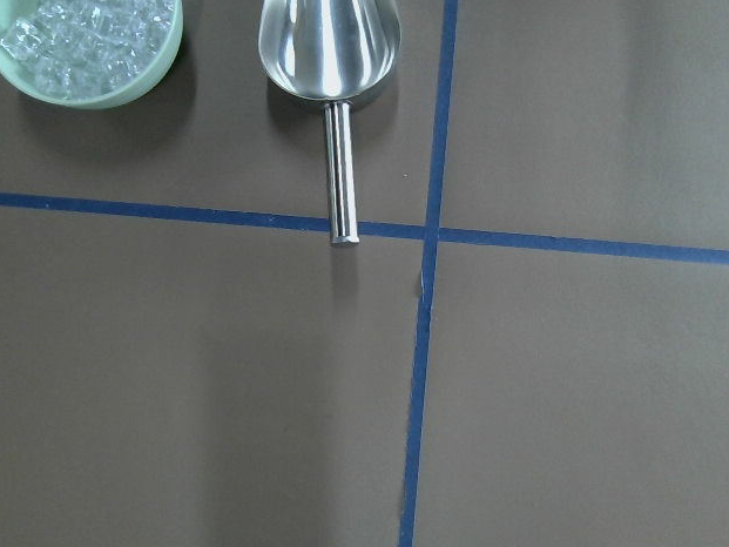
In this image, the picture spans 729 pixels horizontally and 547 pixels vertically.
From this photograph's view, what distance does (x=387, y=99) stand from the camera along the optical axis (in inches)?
15.71

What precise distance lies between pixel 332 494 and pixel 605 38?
38.5 cm

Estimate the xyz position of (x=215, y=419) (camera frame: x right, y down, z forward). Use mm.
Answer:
(-108, 106, 393)

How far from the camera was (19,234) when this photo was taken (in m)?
0.41

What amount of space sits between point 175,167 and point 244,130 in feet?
0.19

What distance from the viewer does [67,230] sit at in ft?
1.32

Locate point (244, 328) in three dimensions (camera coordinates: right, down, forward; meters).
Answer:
(-0.087, 0.040, 0.395)

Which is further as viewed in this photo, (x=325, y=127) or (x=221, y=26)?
(x=221, y=26)

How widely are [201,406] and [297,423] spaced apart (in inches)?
2.80

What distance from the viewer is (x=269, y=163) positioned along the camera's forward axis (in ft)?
1.31

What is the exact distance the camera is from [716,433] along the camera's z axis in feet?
1.24

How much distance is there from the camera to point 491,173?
39.3 centimetres

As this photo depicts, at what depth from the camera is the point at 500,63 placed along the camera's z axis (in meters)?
0.40

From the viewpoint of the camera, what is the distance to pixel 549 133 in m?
0.39

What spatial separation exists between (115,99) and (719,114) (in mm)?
420

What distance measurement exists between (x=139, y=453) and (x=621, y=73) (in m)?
0.45

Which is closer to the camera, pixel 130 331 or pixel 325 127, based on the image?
pixel 325 127

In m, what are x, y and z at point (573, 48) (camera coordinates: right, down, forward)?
(0.152, -0.164, 0.395)

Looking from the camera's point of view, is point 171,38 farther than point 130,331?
No

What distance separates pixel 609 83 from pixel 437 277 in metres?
0.19

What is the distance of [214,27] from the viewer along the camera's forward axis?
406 millimetres
